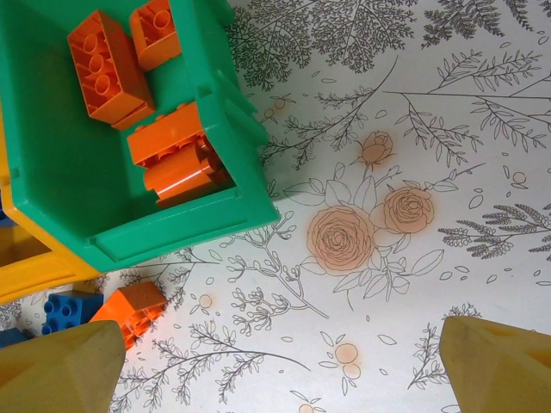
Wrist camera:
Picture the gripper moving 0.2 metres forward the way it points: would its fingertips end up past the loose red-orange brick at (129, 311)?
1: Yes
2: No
1

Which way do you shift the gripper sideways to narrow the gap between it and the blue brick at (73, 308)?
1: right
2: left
2

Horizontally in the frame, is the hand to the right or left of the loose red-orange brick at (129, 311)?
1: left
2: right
2

